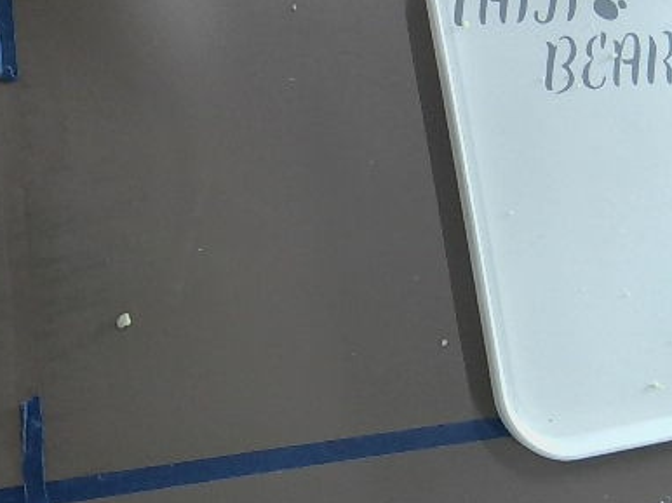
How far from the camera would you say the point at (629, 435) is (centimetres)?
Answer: 39.3 centimetres, roughly.
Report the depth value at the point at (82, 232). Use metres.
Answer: I'd estimate 0.343 metres.
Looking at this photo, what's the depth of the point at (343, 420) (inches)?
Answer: Around 14.2 inches.
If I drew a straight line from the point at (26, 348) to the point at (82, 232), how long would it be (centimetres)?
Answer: They're about 5.4 centimetres apart.
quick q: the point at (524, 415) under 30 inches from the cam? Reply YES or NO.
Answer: YES
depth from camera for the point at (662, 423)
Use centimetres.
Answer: It's about 40.2 centimetres away.
